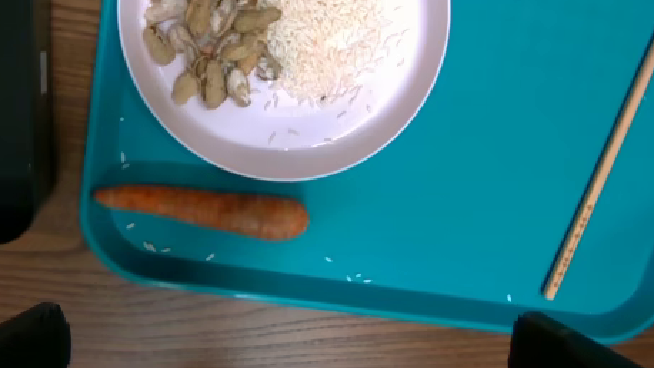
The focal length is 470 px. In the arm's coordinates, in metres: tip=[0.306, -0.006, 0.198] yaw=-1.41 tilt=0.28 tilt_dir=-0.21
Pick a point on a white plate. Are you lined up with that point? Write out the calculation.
White plate: pixel (287, 143)
Spot straight below the gripper: (256, 160)
Offset right in the image ~ 0.019 m
Offset up in the image ~ 0.009 m
Image right, in the arm's axes = (cos(yaw), sin(yaw)) = (cos(-1.41), sin(-1.41)) = (0.160, -0.987)
Image up, in the arm's axes = (-sin(yaw), cos(yaw)) = (0.987, 0.160)
Move = offset right * image right + offset up * image up = 0.019 * (0.160, -0.987) + 0.009 * (0.987, 0.160) = (0.012, -0.017) m
Target = tip + move = (0.306, -0.006) + (0.012, -0.017) = (0.318, -0.023) m
Distance to move = sqrt(0.012**2 + (-0.017)**2) = 0.021 m
Lined up (within 0.02 m)? 0.021 >= 0.02, so no
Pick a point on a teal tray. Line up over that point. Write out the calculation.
Teal tray: pixel (440, 220)
Spot straight below the gripper: (256, 160)
Offset right in the image ~ 0.124 m
Offset up in the image ~ -0.045 m
Image right, in the arm's axes = (cos(yaw), sin(yaw)) = (cos(-1.41), sin(-1.41)) = (0.160, -0.987)
Image up, in the arm's axes = (-sin(yaw), cos(yaw)) = (0.987, 0.160)
Move = offset right * image right + offset up * image up = 0.124 * (0.160, -0.987) + (-0.045) * (0.987, 0.160) = (-0.025, -0.130) m
Target = tip + move = (0.306, -0.006) + (-0.025, -0.130) = (0.281, -0.136) m
Distance to move = sqrt((-0.025)**2 + (-0.130)**2) = 0.132 m
Already lined up (within 0.02 m)? 0.132 >= 0.02, so no
